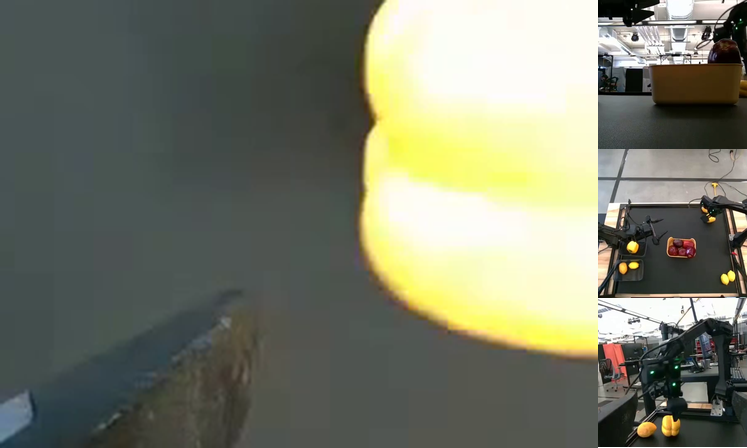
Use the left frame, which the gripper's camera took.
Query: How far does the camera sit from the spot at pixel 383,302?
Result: Approx. 21.1 centimeters
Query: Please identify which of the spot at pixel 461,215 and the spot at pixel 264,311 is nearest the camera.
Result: The spot at pixel 461,215
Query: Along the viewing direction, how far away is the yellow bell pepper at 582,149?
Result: Approx. 11.1 centimeters
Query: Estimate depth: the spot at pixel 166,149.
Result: Approx. 20.4 centimeters
